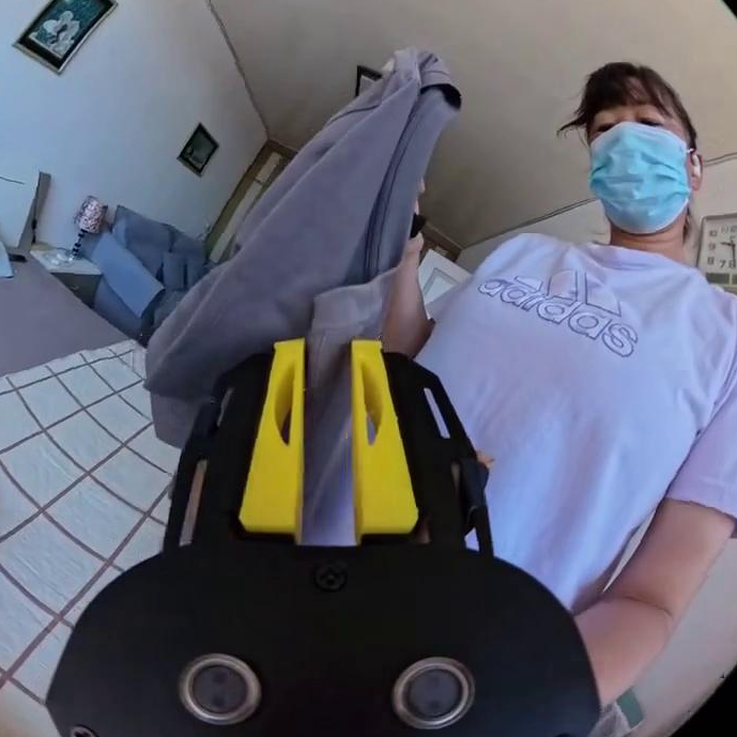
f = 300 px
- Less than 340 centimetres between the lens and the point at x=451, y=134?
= Yes.
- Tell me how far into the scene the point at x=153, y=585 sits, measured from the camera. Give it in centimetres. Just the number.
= 3.9
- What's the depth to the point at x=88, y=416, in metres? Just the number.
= 0.662
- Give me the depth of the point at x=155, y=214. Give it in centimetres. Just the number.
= 245.0
